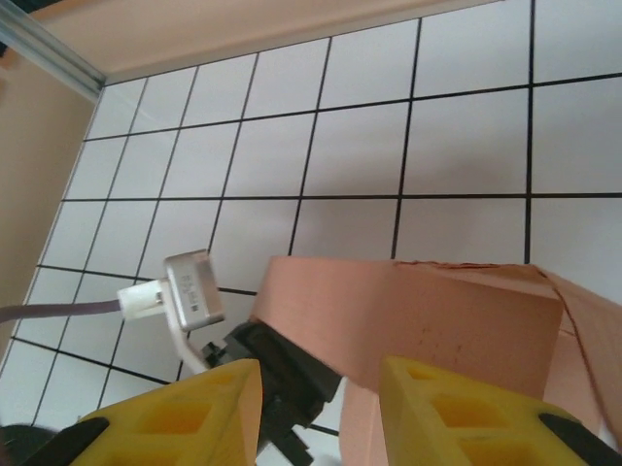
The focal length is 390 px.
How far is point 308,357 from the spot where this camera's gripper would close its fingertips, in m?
0.14

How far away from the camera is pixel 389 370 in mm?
82

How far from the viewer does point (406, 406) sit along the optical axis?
6.8 centimetres

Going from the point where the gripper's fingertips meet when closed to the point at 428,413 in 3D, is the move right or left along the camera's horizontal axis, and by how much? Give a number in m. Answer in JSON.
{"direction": "right", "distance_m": 0.018}

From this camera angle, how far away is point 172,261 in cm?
20.3

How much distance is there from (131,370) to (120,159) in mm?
293

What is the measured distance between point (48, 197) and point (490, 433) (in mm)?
698

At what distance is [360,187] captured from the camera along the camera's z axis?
358mm

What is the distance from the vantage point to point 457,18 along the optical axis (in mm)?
369

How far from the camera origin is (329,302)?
0.16 metres

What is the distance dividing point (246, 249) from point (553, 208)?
0.27m

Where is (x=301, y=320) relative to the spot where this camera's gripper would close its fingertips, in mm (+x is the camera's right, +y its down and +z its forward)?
(-6, 4, 84)

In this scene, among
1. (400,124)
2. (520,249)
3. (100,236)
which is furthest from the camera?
(100,236)

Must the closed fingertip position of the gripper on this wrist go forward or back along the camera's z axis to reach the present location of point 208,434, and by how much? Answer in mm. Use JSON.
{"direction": "back", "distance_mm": 33}

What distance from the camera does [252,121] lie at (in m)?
0.45

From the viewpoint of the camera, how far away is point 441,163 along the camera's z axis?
1.085ft

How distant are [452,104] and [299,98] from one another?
0.17 m

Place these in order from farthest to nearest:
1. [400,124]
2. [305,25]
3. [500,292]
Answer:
[305,25]
[400,124]
[500,292]

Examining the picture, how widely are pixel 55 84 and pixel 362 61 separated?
0.52 meters

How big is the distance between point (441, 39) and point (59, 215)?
55.2 cm

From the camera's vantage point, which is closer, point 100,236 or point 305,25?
point 305,25

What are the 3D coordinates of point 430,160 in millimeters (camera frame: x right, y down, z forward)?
(105, -67, 337)

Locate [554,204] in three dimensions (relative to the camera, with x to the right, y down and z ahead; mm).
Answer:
(181, -24, 283)

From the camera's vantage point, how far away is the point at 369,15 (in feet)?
1.38

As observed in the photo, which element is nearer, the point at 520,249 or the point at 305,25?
the point at 520,249

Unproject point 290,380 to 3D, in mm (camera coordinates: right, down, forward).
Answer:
(-12, 82, 218)

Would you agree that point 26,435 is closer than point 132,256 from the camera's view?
Yes
